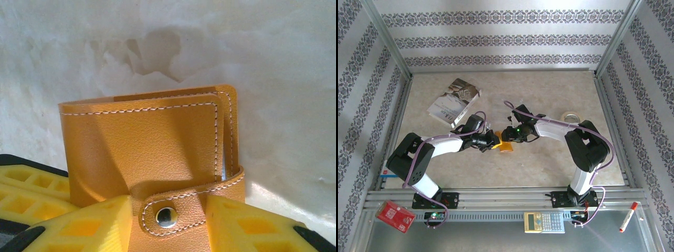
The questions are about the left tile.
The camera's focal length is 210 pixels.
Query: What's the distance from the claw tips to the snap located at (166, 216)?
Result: 0.2 in
